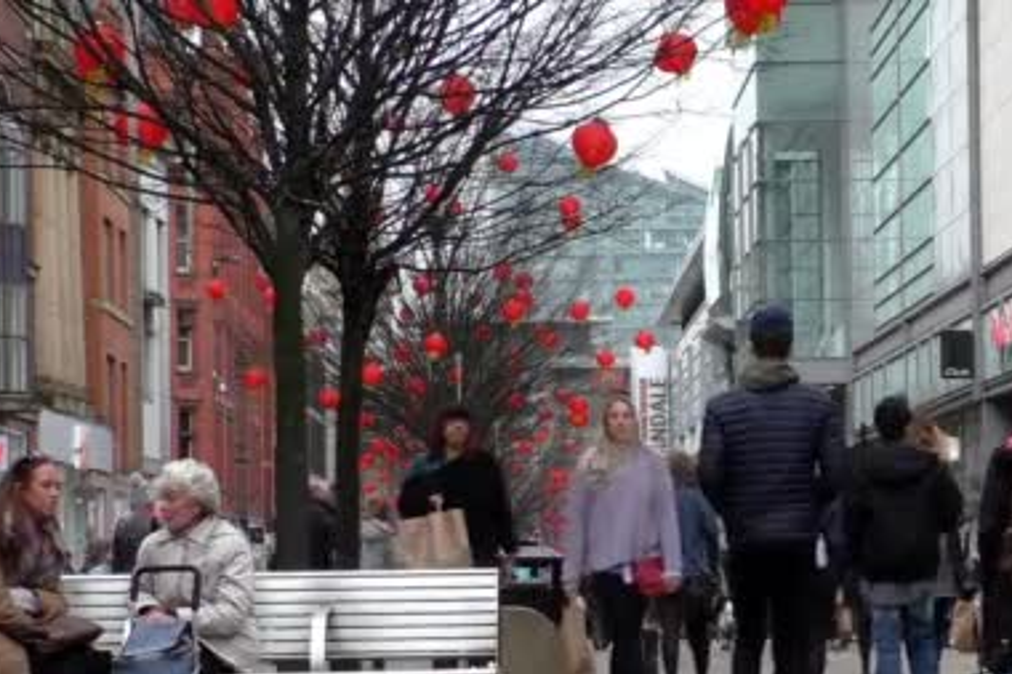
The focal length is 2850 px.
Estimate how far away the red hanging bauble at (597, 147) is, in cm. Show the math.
Endpoints: (583, 122), (605, 167)
Actual size ≈ 29.0 cm
Apparent size = √((605 − 583)² + (167 − 122)²) = 50 px
Depth = focal length × actual size / apparent size = 2850 × 29.0 / 50 = 1653.0 cm
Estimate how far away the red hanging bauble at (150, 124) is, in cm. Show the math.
Endpoints: (147, 104), (147, 149)
Actual size ≈ 25.5 cm
Apparent size = 149 − 104 = 45 px
Depth = focal length × actual size / apparent size = 2850 × 25.5 / 45 = 1615.0 cm
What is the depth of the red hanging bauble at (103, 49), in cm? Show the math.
Endpoints: (100, 23), (100, 82)
Actual size ≈ 32.0 cm
Apparent size = 82 − 23 = 59 px
Depth = focal length × actual size / apparent size = 2850 × 32.0 / 59 = 1545.8 cm
